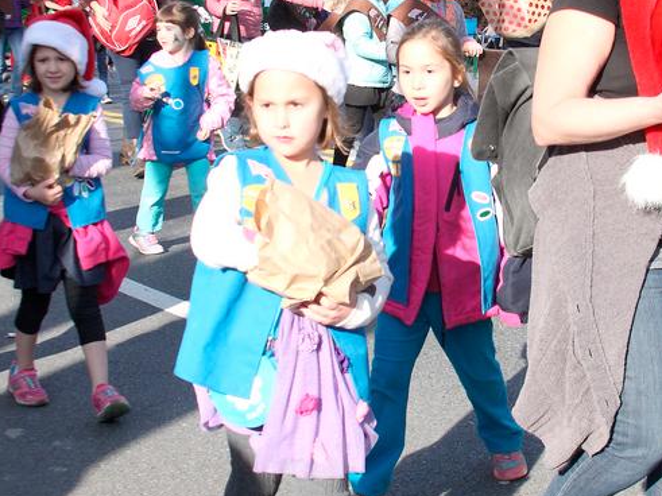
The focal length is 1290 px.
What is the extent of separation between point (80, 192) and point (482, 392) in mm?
1875

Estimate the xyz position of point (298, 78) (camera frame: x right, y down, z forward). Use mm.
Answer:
(-82, -430, 3263)

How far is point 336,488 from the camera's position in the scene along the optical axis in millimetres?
3238

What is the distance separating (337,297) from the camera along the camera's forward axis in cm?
309

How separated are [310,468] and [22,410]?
244cm

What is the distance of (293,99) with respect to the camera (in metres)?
3.25

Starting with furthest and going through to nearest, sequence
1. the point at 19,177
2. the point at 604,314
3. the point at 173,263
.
the point at 173,263
the point at 19,177
the point at 604,314

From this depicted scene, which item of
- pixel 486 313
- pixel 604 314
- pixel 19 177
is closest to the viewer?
pixel 604 314

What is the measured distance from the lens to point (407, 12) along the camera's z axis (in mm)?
8110

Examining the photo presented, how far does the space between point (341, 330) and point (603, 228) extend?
0.73m

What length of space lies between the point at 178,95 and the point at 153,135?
293mm

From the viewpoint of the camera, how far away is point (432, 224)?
13.7 feet

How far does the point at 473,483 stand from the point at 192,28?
14.2ft

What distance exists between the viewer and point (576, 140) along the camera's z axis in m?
2.91

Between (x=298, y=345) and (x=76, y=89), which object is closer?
(x=298, y=345)

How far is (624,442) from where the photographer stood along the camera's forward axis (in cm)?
305

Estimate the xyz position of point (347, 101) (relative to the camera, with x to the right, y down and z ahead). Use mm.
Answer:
(107, -970, 8514)

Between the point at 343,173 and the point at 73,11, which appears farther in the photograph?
the point at 73,11

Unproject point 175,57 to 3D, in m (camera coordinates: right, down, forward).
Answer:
(-0.95, -1.18, 7.96)

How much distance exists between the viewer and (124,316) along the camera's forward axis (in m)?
6.64

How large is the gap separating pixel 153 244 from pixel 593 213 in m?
5.31

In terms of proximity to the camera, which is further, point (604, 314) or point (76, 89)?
point (76, 89)

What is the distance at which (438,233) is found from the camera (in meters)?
4.15
